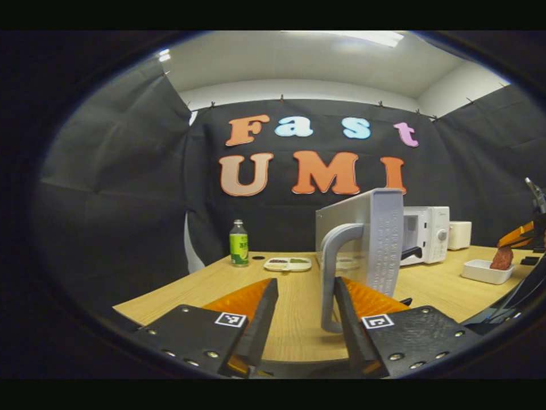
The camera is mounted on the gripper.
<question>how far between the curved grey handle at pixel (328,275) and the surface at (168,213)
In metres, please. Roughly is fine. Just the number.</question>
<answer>1.01</answer>
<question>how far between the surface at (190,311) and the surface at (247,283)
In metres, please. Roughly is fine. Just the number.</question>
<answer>0.41</answer>
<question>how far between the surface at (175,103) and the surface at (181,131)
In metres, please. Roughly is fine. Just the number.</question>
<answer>0.24</answer>
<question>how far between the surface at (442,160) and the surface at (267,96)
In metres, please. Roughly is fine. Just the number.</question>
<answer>1.55</answer>
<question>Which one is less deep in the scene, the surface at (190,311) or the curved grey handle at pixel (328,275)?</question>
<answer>surface at (190,311)</answer>
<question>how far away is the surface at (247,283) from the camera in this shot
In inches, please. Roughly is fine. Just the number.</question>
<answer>18</answer>
